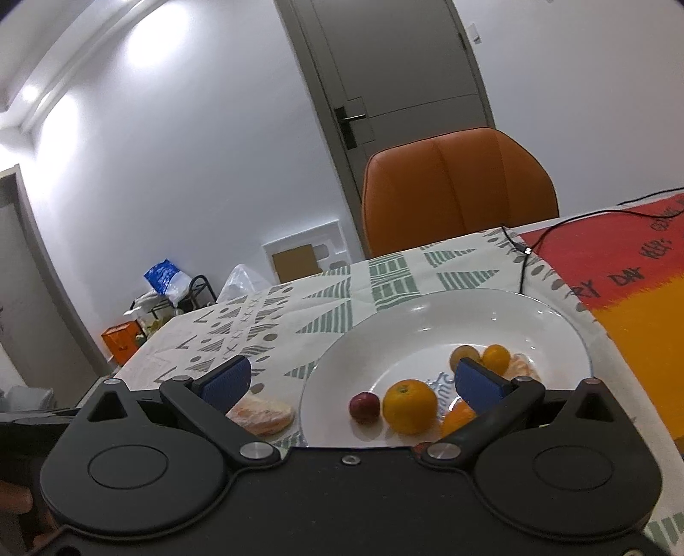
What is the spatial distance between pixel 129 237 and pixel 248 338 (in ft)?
6.70

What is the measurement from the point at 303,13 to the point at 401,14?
0.52 meters

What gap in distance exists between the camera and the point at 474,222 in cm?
73.8

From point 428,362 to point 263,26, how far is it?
1.86 meters

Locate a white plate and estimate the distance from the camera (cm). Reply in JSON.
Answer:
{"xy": [428, 300], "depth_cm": 29.3}

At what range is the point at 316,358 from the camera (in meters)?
0.33

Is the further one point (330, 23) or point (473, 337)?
point (330, 23)

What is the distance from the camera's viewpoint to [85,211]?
175.1cm

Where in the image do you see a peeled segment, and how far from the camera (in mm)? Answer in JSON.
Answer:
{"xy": [524, 368], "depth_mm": 181}

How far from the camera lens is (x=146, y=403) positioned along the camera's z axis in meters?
0.07

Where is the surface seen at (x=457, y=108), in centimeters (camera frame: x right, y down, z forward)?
(55.4, -90.8, 143.0)

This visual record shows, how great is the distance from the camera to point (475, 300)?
0.894ft

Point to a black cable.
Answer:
(526,248)

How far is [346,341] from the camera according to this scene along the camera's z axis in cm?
28.1

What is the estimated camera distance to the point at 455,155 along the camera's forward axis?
715mm

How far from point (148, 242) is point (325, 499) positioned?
2.28m

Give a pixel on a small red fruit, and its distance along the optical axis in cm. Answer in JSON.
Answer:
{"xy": [364, 406], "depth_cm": 22.0}

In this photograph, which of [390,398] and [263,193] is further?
[263,193]

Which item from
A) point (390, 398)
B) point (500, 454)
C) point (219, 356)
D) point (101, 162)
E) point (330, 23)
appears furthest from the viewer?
point (101, 162)

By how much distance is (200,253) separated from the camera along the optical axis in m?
1.86

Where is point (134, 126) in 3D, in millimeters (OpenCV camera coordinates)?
(-1380, -992, 1508)

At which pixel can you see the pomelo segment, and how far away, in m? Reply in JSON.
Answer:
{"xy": [263, 417], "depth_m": 0.247}
